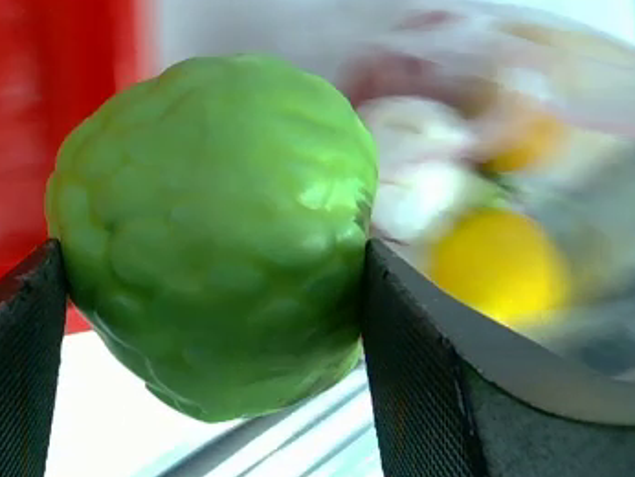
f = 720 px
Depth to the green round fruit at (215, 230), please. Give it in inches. about 4.6 in
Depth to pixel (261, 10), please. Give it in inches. about 17.2 in
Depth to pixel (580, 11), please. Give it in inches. about 24.3 in
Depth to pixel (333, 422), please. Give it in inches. about 20.3 in
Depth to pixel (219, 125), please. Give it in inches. about 4.7 in
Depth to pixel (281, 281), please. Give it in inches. about 4.7 in
